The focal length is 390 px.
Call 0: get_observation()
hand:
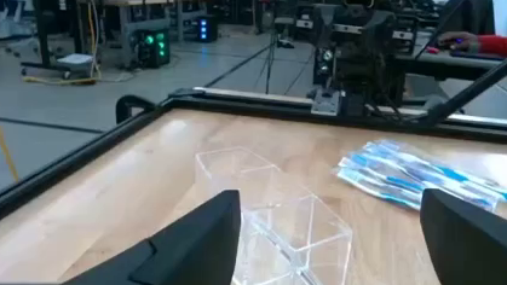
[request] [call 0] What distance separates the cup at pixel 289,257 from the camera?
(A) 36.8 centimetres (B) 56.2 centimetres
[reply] (A) 36.8 centimetres
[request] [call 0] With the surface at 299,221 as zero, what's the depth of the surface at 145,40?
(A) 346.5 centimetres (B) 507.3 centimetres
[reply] (A) 346.5 centimetres
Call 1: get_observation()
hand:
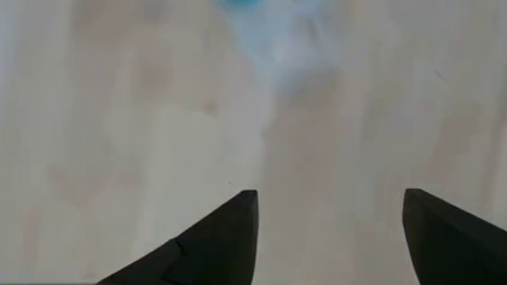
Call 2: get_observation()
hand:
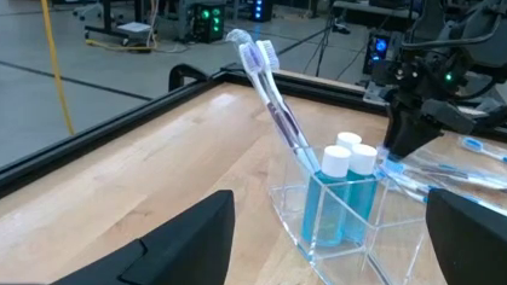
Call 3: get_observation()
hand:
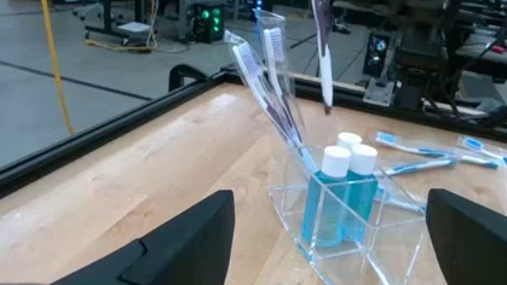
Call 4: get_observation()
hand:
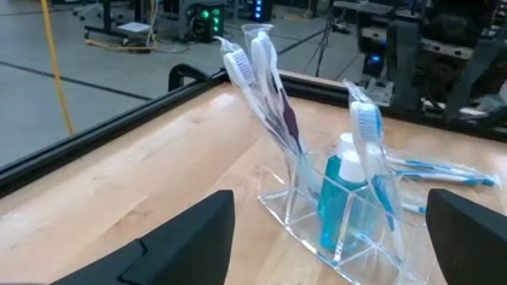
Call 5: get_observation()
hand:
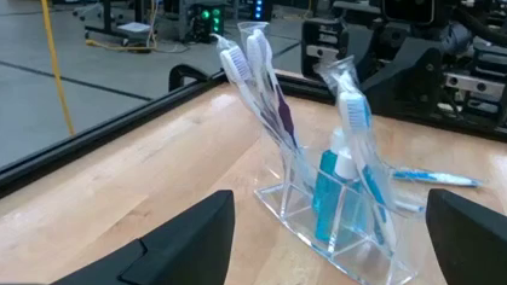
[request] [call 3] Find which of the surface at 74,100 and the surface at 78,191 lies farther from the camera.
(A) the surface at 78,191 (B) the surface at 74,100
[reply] (B) the surface at 74,100
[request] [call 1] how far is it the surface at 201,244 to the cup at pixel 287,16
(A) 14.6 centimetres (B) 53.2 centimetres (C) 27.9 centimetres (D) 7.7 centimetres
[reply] (C) 27.9 centimetres
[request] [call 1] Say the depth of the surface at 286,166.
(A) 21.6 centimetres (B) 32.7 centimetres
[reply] (B) 32.7 centimetres
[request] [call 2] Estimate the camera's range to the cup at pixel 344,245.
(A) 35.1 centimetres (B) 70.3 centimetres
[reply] (A) 35.1 centimetres
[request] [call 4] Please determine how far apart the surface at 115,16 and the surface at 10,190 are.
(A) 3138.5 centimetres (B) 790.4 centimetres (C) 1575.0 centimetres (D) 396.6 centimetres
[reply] (D) 396.6 centimetres
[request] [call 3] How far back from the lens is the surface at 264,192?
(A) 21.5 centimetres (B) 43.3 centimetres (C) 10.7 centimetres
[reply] (B) 43.3 centimetres
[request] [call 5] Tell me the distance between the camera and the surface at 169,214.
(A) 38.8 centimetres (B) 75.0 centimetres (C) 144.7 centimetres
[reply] (A) 38.8 centimetres
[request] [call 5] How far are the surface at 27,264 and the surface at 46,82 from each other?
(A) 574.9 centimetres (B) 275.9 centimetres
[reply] (B) 275.9 centimetres
